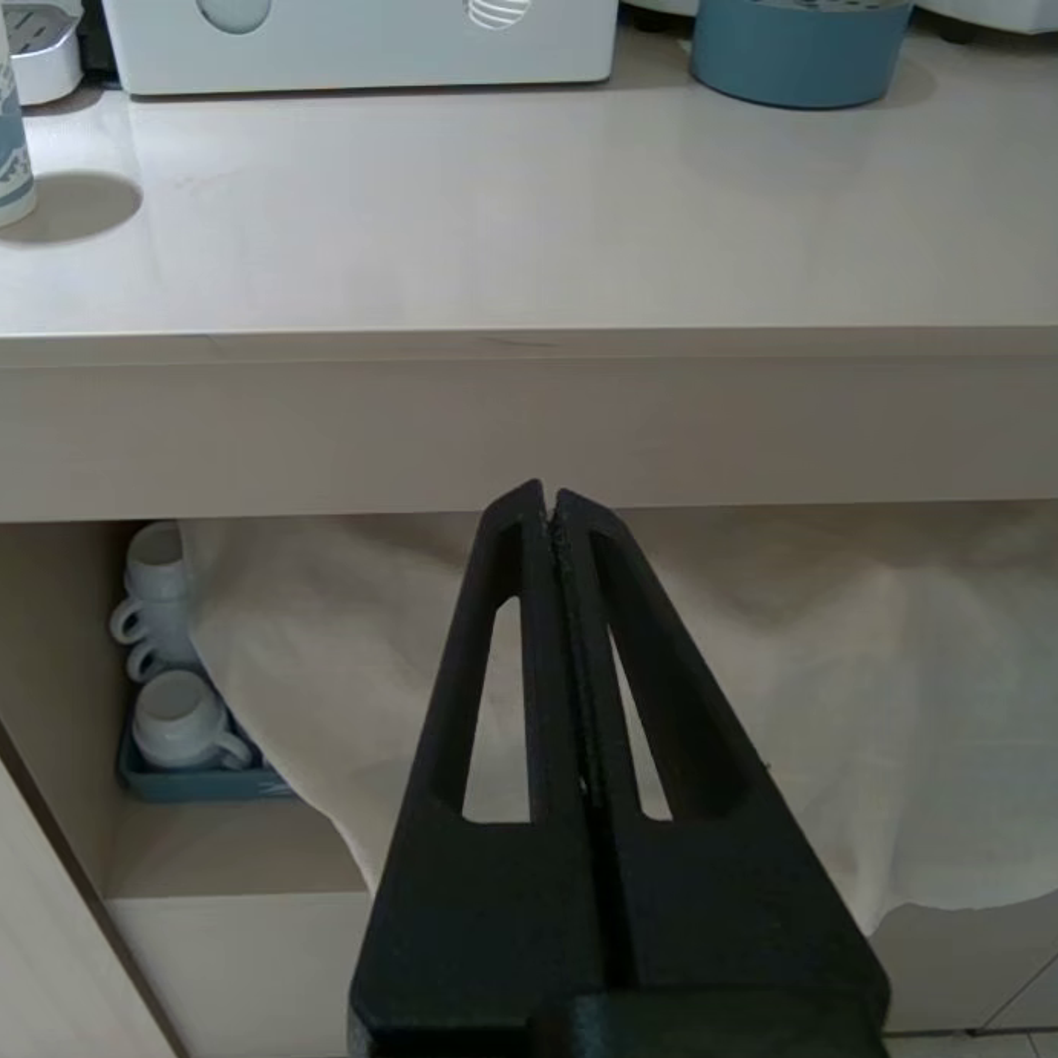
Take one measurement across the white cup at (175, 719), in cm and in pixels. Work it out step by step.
Physical size ≈ 8.1 cm
Edge pixels: (151, 682), (207, 769)
Size in the image = √((207 − 151)² + (769 − 682)²) = 103 px
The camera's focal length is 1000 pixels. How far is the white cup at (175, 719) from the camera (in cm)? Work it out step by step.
Depth = focal length × physical size ÷ size in the image = 1000 × 8.1 ÷ 103 = 78.6 cm
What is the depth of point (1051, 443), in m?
0.46
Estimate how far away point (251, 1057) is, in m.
0.97
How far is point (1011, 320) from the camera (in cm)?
41.0
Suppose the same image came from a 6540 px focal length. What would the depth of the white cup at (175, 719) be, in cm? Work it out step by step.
Depth = focal length × physical size ÷ size in the image = 6540 × 8.1 ÷ 103 = 514.3 cm
